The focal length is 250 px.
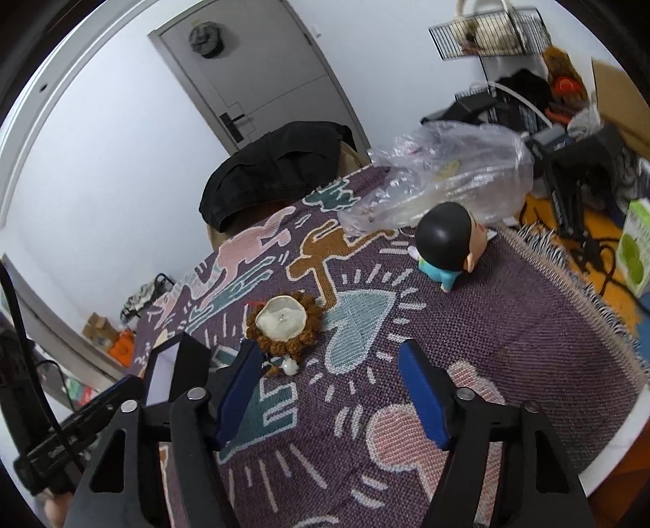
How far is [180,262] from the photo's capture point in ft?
5.724

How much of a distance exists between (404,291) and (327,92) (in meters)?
1.661

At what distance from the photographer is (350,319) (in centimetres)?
27.4

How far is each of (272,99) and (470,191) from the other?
159.5 centimetres

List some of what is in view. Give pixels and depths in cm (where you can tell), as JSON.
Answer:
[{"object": "box", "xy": [179, 365], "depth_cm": 27.3}, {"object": "brown bead bracelet", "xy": [287, 347]}]

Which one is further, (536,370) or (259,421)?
(259,421)

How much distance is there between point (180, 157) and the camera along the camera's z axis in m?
1.314

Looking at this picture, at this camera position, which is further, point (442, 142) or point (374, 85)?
point (374, 85)

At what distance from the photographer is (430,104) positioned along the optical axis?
742 millimetres

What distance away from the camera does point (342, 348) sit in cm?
25.5

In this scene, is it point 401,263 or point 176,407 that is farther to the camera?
point 401,263

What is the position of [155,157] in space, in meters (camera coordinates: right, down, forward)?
(-1.177, -0.826, 1.246)

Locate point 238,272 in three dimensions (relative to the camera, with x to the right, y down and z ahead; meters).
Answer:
(-0.179, -0.014, 0.474)

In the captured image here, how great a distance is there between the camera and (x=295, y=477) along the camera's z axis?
0.176 m

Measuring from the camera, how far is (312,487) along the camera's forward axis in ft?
0.536

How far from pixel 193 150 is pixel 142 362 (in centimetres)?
144.9

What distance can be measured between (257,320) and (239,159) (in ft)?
1.949

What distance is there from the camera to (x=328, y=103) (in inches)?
54.68
